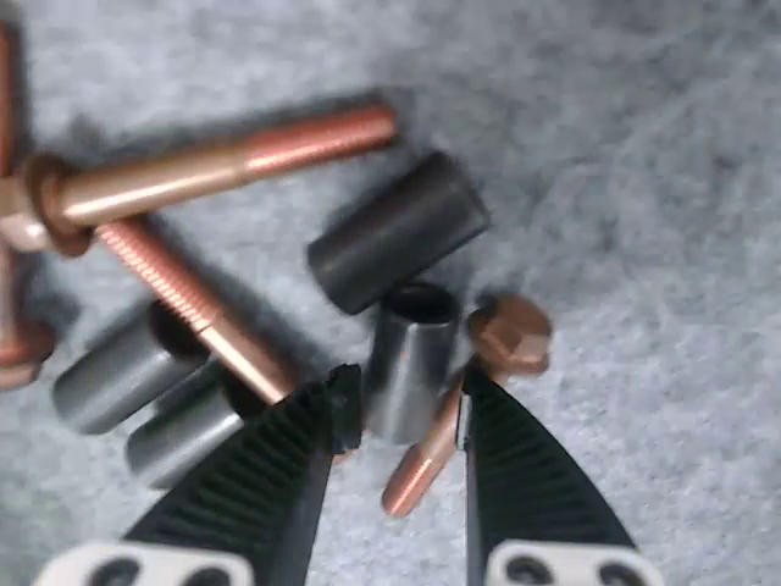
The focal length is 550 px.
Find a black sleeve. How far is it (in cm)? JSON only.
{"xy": [397, 244], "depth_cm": 10.6}
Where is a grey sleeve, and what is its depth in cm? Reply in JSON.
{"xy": [409, 359], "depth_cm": 11.9}
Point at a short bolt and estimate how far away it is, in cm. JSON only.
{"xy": [509, 333], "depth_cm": 11.8}
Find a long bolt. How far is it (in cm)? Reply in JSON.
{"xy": [220, 165], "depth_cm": 10.5}
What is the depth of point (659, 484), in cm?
16.0
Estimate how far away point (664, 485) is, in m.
0.160
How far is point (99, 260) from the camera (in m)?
0.125
